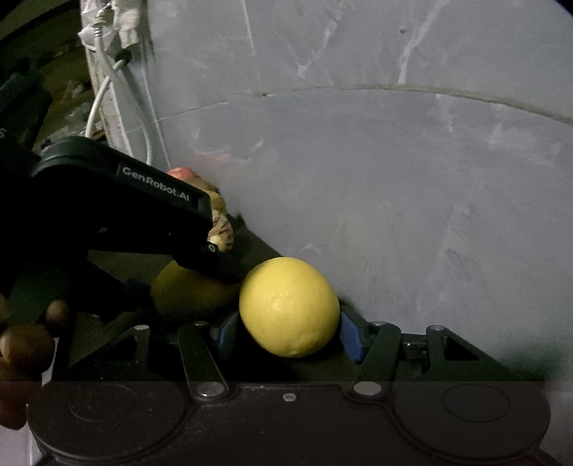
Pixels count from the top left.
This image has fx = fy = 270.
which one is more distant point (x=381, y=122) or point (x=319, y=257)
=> point (x=319, y=257)
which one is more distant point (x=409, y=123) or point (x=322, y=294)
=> point (x=322, y=294)
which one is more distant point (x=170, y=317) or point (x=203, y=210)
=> point (x=170, y=317)
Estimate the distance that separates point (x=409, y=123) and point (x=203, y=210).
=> 9.5 cm
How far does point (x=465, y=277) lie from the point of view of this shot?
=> 9.7 cm
